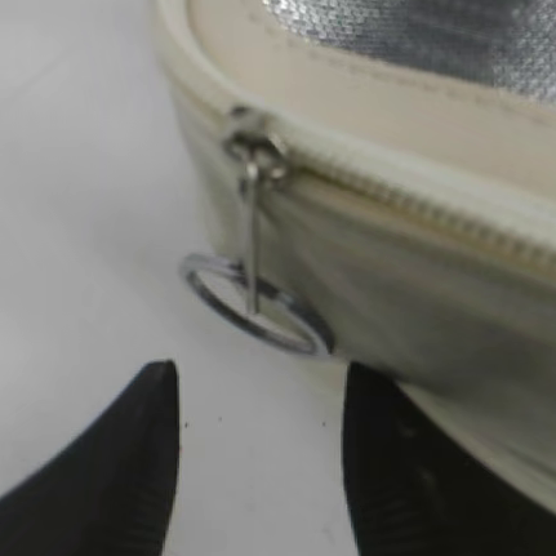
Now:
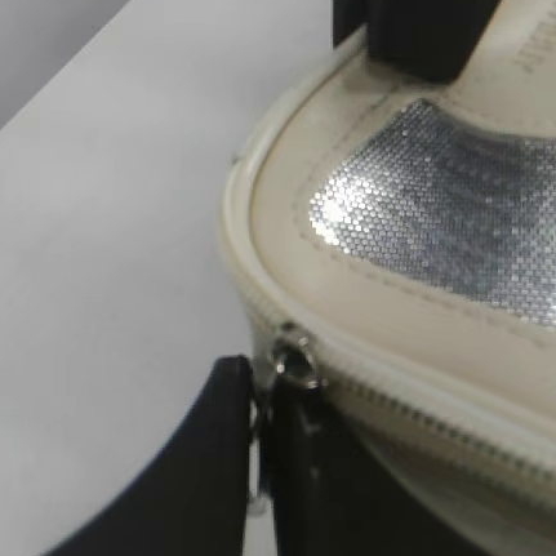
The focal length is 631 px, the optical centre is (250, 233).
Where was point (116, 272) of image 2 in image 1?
[76, 134]
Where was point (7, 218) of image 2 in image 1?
out of view
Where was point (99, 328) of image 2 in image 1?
[55, 189]
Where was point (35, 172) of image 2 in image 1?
out of view
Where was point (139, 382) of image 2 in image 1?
[95, 244]
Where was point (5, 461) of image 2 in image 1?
out of view
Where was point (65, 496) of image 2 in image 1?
[12, 353]
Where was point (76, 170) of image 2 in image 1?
[37, 29]
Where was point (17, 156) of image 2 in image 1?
out of view
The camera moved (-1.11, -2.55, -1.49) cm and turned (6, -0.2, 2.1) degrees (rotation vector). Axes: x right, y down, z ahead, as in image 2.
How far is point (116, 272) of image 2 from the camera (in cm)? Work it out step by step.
Match in image 1: (76, 134)
Lens distortion: small
With the camera's turn undone = (76, 134) rotated by (-6, 0.2, -2.1) degrees = (78, 207)
Disparity in y = 207 − 272 = -65 px
Pixels from centre = 207 − 233 = -26 px
Depth = (focal length × move down − pixels from centre × move ahead) ÷ disparity = (631 × (-2.55) − (-26) × (-1.49)) ÷ (-65) = (-1609.05 − 38.74) ÷ (-65) = -1647.79 ÷ (-65) = 25.4 cm
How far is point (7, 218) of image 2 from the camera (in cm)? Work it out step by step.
Match in image 1: out of view, so can't triangulate
Estimated depth ≈ 28.3 cm
